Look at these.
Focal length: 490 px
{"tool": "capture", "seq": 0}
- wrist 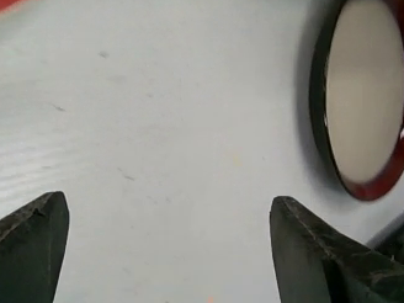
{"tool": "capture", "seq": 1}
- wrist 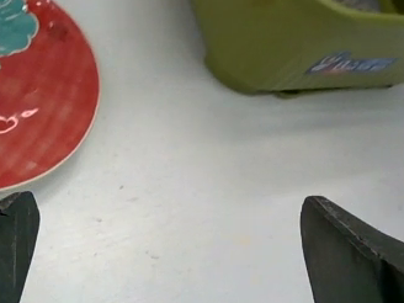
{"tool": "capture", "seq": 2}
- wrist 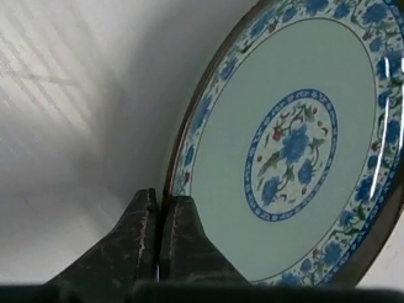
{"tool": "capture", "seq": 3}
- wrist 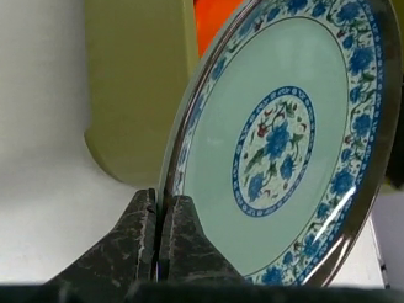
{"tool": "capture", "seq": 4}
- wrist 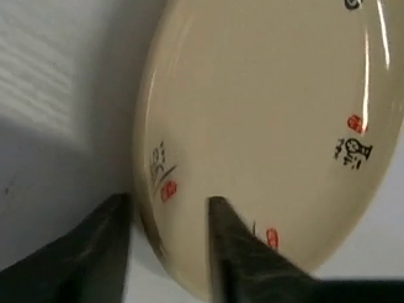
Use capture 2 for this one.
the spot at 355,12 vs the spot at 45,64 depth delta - 5.0 cm
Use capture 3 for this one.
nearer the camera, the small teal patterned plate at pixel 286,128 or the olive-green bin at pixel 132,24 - the small teal patterned plate
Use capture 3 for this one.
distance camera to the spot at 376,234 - 74.1 cm
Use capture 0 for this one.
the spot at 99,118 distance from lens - 24.7 cm
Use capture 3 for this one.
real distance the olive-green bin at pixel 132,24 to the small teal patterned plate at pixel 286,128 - 16.6 cm
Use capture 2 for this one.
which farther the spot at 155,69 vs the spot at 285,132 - the spot at 285,132
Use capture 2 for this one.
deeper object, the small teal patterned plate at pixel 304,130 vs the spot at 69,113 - the small teal patterned plate at pixel 304,130
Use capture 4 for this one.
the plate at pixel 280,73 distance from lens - 17.8 cm
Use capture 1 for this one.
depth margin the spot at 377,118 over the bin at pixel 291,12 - 21.4 cm
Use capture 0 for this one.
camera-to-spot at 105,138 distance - 25.2 cm
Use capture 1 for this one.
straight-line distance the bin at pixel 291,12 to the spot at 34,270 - 29.5 cm
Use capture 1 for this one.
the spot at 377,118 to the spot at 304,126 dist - 12.6 cm
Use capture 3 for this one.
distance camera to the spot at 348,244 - 23.8 cm
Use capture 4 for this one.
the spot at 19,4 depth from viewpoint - 11.1 cm
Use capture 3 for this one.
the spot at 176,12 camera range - 27.5 cm
